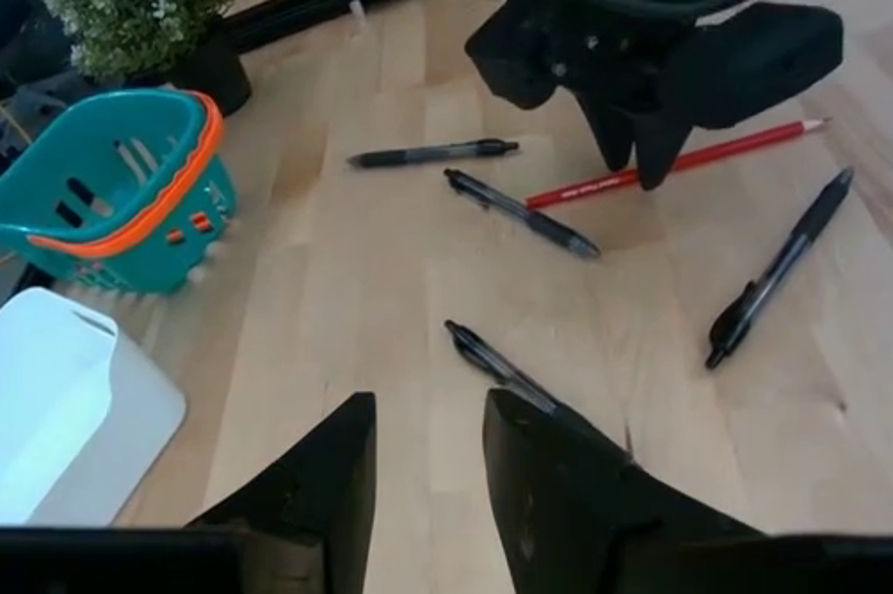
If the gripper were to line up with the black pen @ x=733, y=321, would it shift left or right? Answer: right
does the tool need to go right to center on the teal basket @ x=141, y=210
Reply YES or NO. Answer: NO
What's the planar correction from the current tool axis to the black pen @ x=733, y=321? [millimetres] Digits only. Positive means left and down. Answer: -166, 37
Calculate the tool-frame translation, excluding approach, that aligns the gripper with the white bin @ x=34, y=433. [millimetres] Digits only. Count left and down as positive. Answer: 267, 170
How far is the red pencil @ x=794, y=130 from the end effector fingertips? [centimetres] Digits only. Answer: 35.7
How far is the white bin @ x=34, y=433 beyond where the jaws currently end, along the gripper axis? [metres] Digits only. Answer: 0.286
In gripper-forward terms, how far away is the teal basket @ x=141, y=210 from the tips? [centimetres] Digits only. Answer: 31.0
